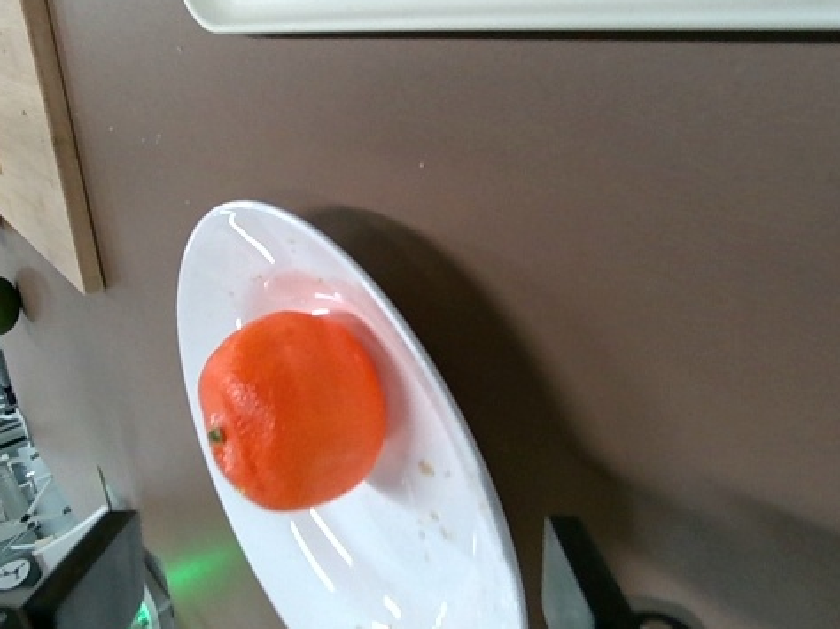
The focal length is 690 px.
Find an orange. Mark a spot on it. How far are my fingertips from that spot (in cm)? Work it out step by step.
Where the fingertips would meet: at (349, 530), depth ≈ 16.4 cm
Orange: at (293, 403), depth ≈ 22.2 cm
Ahead = object depth - fingertip depth = 22.2 - 16.4 = 5.8 cm
Right of the fingertips ≈ -2.2 cm
Down from the fingertips ≈ -2.0 cm
Distance = sqrt(ahead^2 + right^2 + down^2) = sqrt(5.8^2 + (-2.2)^2 + (-2.0)^2) = 6.5 cm
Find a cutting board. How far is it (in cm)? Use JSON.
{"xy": [38, 190], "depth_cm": 58.1}
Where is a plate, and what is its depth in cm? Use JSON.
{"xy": [392, 580], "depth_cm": 28.8}
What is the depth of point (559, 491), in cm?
20.9
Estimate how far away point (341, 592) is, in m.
0.310
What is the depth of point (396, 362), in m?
0.231
